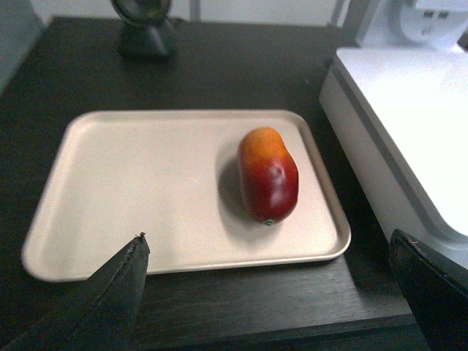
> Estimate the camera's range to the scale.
27 cm.
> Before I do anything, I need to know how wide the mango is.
About 6 cm across.
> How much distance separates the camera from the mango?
The depth is 27 cm.
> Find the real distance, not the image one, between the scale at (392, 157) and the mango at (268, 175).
Straight line: 11 cm.
